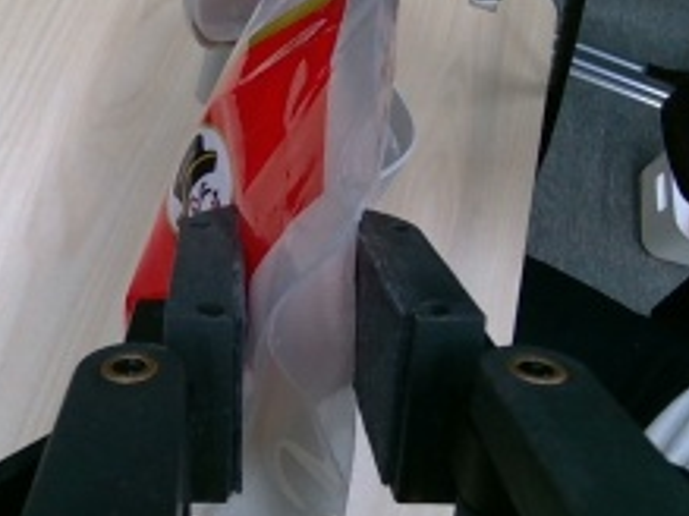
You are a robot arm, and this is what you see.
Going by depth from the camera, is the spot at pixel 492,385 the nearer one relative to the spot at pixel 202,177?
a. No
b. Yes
b
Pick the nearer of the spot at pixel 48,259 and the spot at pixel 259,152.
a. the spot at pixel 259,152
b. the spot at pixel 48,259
a
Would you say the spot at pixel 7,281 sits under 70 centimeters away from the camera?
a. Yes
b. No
a
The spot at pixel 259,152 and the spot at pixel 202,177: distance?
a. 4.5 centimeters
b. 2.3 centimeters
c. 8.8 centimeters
b
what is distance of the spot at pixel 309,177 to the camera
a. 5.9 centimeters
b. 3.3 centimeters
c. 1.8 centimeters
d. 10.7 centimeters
d
